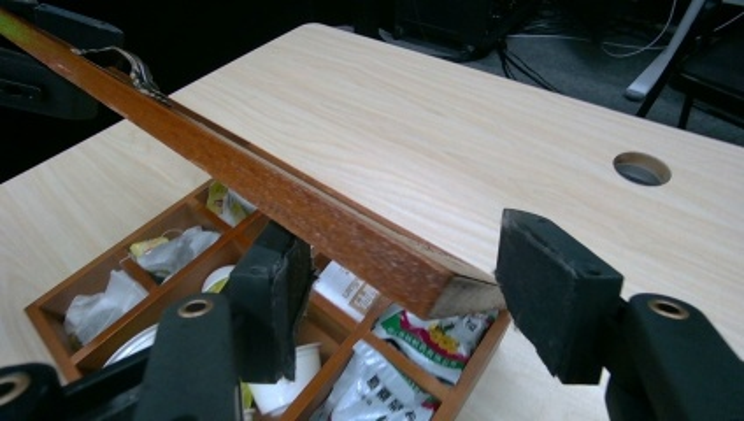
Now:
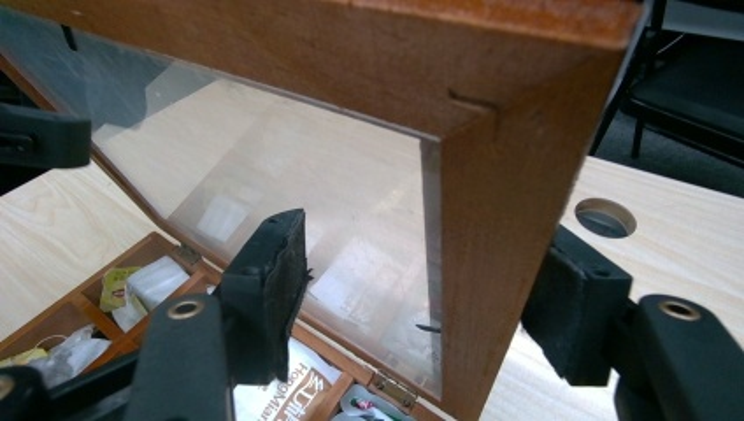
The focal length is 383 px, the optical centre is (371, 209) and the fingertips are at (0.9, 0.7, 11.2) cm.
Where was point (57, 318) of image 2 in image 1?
[176, 215]
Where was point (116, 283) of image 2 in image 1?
[217, 194]
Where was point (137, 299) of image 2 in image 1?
[238, 204]
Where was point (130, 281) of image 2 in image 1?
[230, 192]
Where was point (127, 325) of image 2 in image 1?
[232, 223]
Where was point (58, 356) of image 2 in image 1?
[183, 241]
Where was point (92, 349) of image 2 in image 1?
[207, 239]
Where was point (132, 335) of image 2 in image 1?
[238, 230]
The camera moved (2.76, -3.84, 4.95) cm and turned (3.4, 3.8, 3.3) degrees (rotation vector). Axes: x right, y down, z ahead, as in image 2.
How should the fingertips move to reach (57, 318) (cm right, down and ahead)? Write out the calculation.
Same point in image 1: (176, 215)
Lens distortion: small
Without the rotation = (176, 215) rotated by (-3.4, -3.8, -3.3) degrees = (143, 251)
Shift in x = 143 − 57 = 86 px
Pixels from centre = 143 − 371 = -228 px
Depth = (focal length × move right − pixels from centre × move ahead) / shift = (383 × 2.76 − (-228) × 4.95) / 86 = (1057.08 − (-1128.6)) / 86 = 2185.68 / 86 = 25.4 cm
Right of the camera ≈ -21.1 cm
Down from the camera ≈ 7.3 cm
Offset = (right, down, depth) − fingertips = (-21.1, 7.3, 25.4) − (0.9, 0.7, 11.2) = (-22.0, 6.6, 14.2) cm
Between the fingers? no
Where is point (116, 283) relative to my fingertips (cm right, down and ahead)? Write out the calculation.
Same point in image 1: (217, 194)
Lens distortion: small
Without the rotation = (217, 194) rotated by (-3.4, -3.8, -3.3) degrees = (187, 227)
Shift in x = 187 − 116 = 71 px
Pixels from centre = 187 − 371 = -184 px
Depth = (focal length × move right − pixels from centre × move ahead) / shift = (383 × 2.76 − (-184) × 4.95) / 71 = (1057.08 − (-910.8)) / 71 = 1967.88 / 71 = 27.7 cm
Right of the camera ≈ -18.6 cm
Down from the camera ≈ 5.4 cm
Offset = (right, down, depth) − fingertips = (-18.6, 5.4, 27.7) − (0.9, 0.7, 11.2) = (-19.5, 4.7, 16.5) cm
Between the fingers? no
